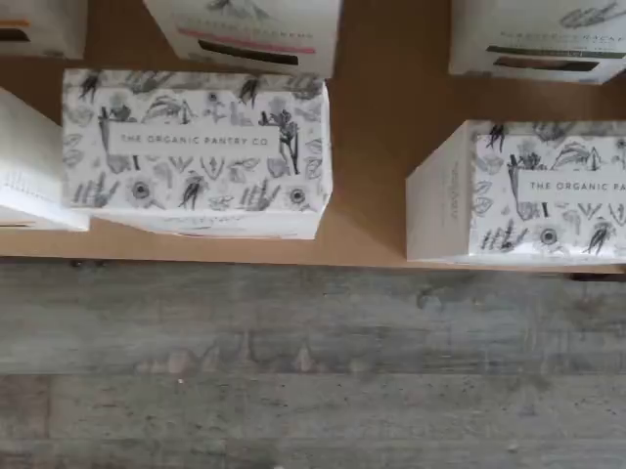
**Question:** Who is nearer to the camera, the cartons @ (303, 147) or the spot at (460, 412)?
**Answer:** cartons @ (303, 147)

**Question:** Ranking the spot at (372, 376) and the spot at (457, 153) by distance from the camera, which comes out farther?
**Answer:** spot at (372, 376)

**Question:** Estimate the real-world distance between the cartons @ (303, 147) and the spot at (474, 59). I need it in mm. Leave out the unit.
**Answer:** 217

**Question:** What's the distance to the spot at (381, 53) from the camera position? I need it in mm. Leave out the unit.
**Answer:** 462

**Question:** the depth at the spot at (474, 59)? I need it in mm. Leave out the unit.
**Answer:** 426

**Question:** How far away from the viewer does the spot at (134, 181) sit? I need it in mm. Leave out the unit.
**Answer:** 268

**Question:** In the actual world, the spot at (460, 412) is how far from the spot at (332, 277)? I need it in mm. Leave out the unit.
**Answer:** 161

